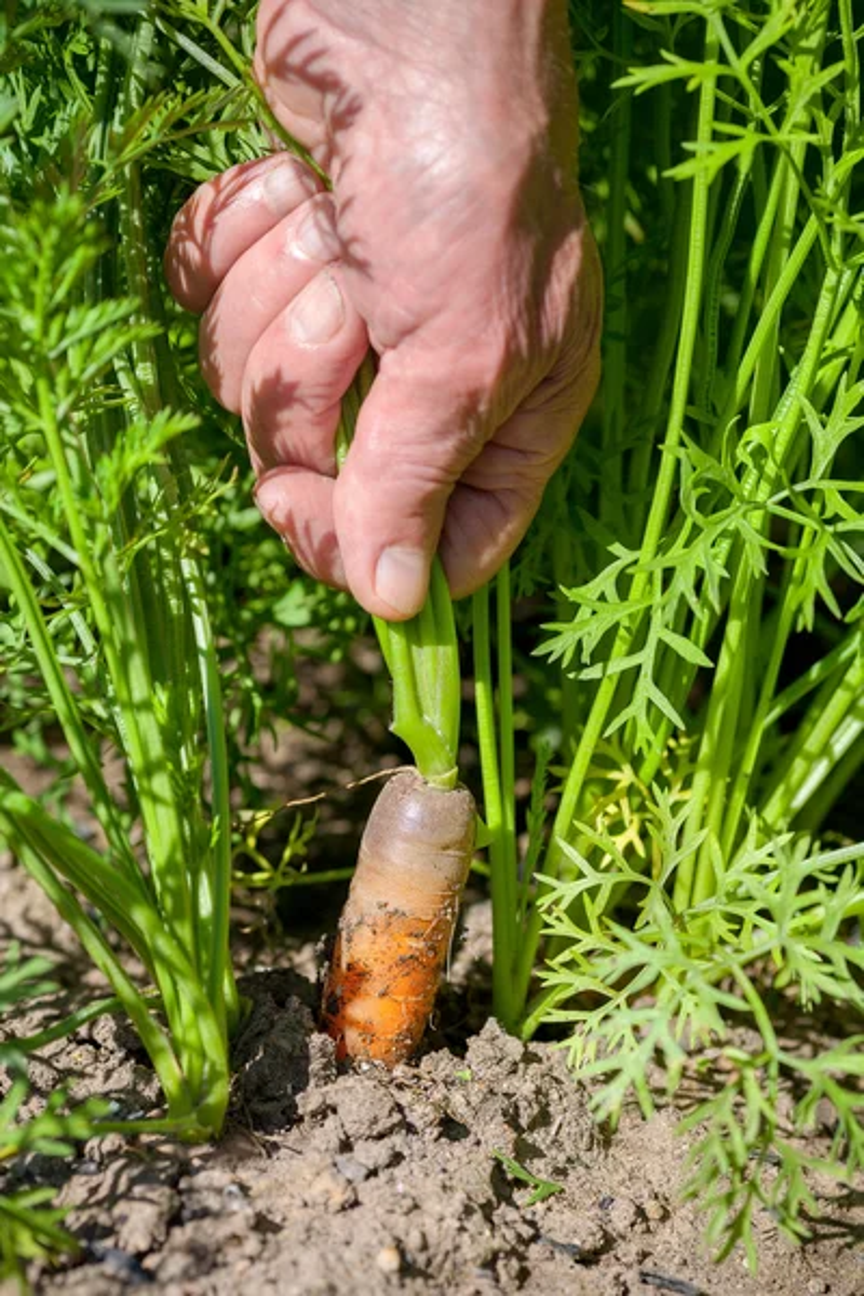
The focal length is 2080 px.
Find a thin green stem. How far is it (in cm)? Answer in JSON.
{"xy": [493, 819], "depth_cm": 58.4}
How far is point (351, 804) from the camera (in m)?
0.720
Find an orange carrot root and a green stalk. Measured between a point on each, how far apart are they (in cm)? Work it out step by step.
Orange carrot root: pixel (398, 919), depth ≈ 57.6 cm
Green stalk: pixel (666, 474), depth ≈ 53.0 cm
Offset in the image plane ≈ 13.8 cm
Depth offset = 57.6 − 53.0 = 4.6 cm
Total distance = √(offset in the image plane² + depth offset²) = √(13.8² + 4.6²) = 14.5 cm
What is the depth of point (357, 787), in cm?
72.4
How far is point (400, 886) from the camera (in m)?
0.572
